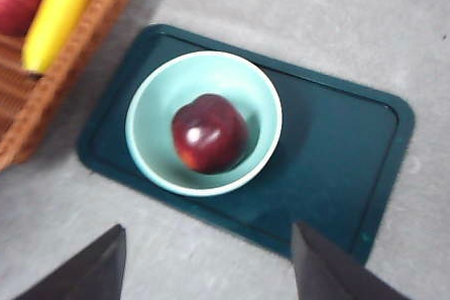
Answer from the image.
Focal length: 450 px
fingertip-to-teal bowl located at (153,115) distance (millimeters): 265
the dark tray located at (351,151) depth along approach from the jaw tips (millimeters): 241
the dark tray located at (351,151) left/right from fingers (millimeters; count right as positive): 119
